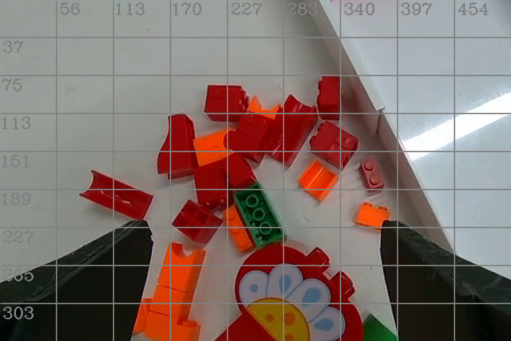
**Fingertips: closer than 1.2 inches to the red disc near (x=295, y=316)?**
no

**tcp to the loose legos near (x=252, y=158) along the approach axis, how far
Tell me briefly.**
The loose legos near (x=252, y=158) is 3.2 inches ahead.

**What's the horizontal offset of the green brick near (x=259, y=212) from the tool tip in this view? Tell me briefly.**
Looks like 0.2 inches to the left.

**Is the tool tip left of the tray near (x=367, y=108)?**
yes

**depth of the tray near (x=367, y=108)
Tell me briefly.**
Estimated at 8.7 inches.

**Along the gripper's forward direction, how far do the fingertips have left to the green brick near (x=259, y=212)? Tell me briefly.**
Close to 2.2 inches.

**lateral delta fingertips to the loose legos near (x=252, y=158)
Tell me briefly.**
Just about 0.3 inches to the left.

